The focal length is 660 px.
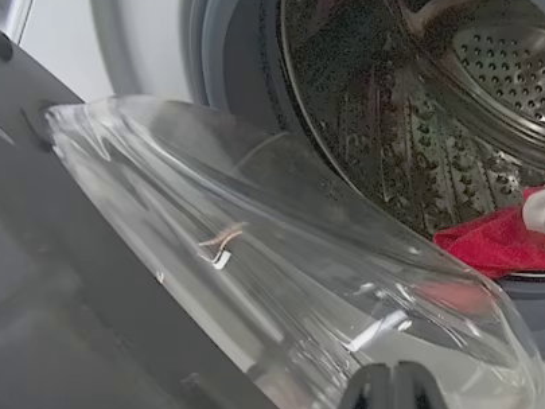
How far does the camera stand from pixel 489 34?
75.7 cm

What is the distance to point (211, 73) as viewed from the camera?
0.483 m

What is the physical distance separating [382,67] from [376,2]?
0.244ft

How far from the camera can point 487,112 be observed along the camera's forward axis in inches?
31.98

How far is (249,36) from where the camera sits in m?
0.499

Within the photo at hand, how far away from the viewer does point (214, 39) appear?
1.519 feet

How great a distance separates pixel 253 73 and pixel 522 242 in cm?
24.6

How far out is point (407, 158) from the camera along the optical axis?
0.785 m

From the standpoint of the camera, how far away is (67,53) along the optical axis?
55.6 centimetres

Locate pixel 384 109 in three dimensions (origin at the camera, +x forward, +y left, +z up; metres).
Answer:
(0.796, -0.131, 0.110)

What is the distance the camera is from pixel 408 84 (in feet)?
2.694

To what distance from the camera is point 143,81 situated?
0.543 m

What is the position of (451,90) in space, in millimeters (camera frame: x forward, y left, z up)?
(830, -220, 140)

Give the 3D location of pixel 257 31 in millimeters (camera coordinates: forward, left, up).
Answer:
(508, 9, 121)
